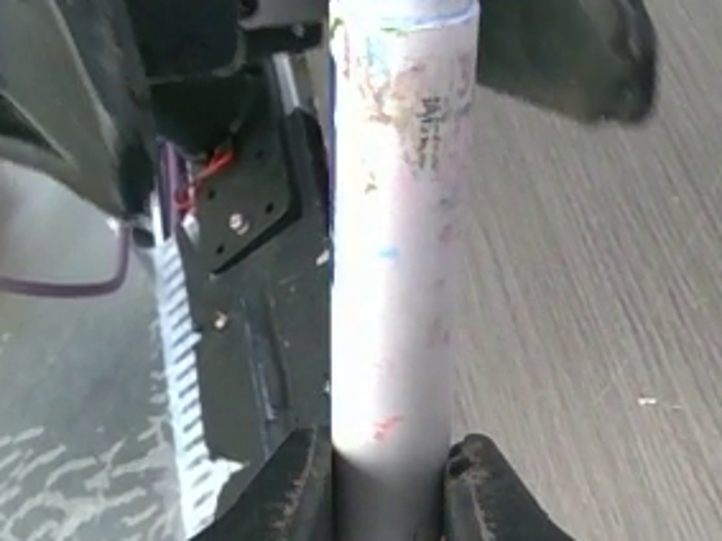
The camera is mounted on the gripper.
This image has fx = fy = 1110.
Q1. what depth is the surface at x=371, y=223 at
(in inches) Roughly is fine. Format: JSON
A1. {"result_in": 4}

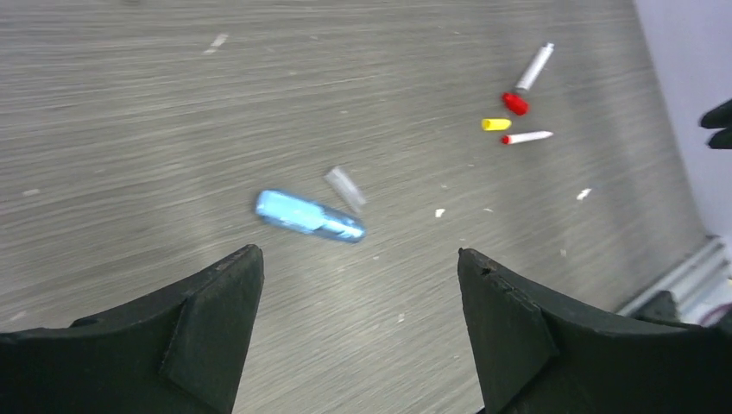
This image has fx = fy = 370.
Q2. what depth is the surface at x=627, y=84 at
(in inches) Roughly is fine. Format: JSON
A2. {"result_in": 22}

